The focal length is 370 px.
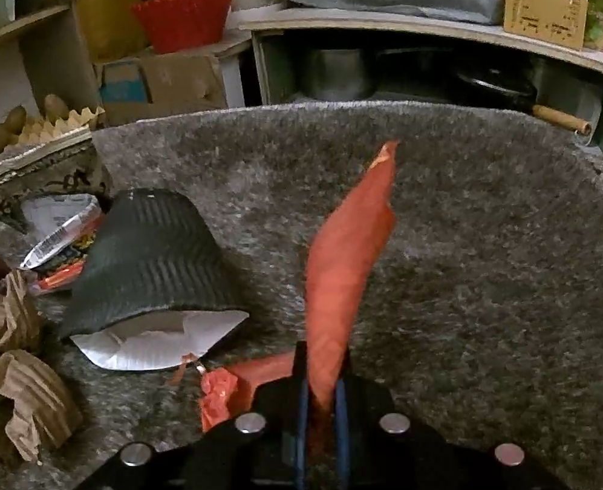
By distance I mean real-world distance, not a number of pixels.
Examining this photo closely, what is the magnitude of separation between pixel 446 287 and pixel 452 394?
5.8cm

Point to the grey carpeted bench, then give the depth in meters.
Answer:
(500, 250), 0.186 meters

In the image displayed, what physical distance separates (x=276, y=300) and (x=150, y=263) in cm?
6.5

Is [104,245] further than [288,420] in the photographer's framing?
Yes

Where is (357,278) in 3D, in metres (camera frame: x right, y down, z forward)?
(0.016, 0.009, 0.103)

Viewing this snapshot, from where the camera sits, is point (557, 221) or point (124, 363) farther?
point (557, 221)

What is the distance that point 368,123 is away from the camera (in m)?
0.313

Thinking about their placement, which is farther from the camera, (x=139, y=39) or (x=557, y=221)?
(x=139, y=39)

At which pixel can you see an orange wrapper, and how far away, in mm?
(347, 256), 104 mm

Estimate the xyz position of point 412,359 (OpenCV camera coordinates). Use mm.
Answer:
(47, 48, 147)

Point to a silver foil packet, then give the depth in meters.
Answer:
(61, 232), 0.191 meters

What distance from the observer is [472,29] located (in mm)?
495

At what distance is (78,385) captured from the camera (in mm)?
151

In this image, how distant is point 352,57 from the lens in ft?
2.316

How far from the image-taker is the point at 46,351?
0.168 metres

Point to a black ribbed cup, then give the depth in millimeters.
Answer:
(152, 259), 143 millimeters

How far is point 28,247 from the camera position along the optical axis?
0.793 ft

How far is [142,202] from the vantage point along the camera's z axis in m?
0.168

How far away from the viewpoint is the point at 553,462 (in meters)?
0.100

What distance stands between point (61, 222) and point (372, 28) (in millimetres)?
569

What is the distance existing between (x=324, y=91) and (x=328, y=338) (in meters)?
0.761
